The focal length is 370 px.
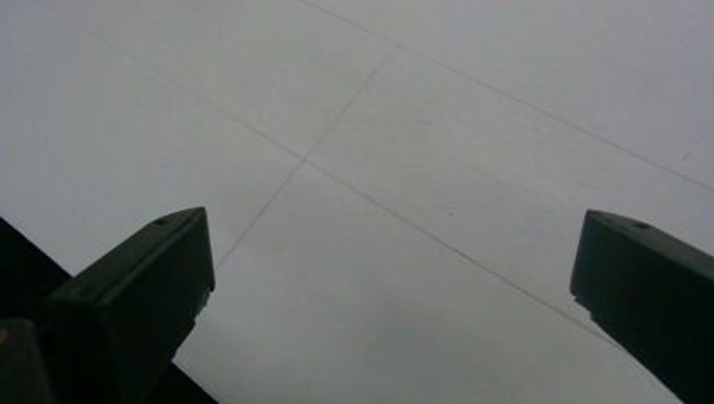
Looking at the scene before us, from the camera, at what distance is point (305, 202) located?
183 millimetres

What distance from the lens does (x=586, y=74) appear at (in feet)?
0.670

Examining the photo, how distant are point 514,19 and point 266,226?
7.54 inches

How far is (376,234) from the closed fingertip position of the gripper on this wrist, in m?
0.064

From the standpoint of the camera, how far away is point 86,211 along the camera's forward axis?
0.185 meters

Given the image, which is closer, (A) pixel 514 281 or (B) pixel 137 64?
(A) pixel 514 281

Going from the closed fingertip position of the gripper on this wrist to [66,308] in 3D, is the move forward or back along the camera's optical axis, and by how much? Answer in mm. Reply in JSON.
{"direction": "back", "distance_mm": 57}

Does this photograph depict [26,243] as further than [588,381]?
Yes

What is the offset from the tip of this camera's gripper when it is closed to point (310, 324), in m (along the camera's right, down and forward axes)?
(-0.029, 0.048, 0.049)

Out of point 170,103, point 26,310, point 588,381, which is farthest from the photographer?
point 170,103

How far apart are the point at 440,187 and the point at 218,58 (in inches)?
6.02

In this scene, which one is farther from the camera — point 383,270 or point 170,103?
point 170,103

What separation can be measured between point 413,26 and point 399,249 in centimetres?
14.1

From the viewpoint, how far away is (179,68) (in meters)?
0.218

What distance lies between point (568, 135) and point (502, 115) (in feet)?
0.114

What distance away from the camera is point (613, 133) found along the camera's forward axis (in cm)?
19.0

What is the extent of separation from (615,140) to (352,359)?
0.561ft

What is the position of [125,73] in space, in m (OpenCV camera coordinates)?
(-0.139, -0.077, 0.218)

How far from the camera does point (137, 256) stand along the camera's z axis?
2.61 inches

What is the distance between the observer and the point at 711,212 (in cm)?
17.2

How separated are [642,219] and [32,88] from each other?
33.9cm

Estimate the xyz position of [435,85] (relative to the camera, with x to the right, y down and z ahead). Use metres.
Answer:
(0.045, -0.066, 0.206)

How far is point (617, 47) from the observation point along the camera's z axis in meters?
0.210

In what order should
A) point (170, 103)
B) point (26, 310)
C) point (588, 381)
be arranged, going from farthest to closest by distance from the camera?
point (170, 103) → point (26, 310) → point (588, 381)

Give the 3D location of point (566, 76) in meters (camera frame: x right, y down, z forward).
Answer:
(0.118, -0.070, 0.204)

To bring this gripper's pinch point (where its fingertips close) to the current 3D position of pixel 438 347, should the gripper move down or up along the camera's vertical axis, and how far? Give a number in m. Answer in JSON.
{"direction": "down", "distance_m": 0.056}

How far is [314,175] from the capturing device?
0.188 metres
